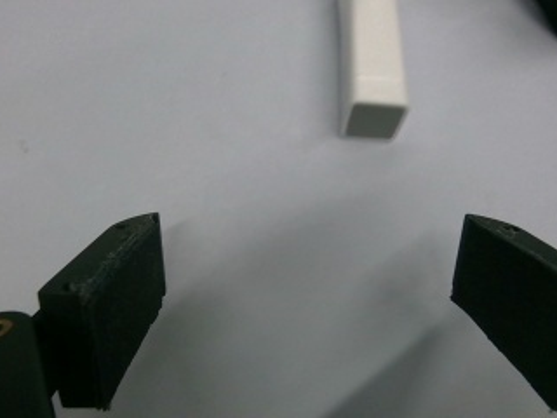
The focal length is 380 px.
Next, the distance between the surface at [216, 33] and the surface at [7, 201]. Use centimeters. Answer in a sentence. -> The straight-line distance between the surface at [216, 33] and the surface at [7, 201] is 10.7 centimeters.
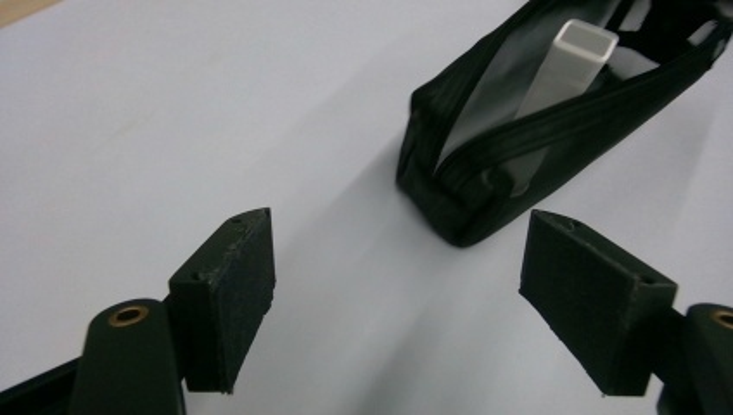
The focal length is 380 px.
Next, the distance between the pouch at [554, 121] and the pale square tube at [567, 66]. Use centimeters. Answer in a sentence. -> The straight-line distance between the pouch at [554, 121] and the pale square tube at [567, 66] is 2.2 centimeters.
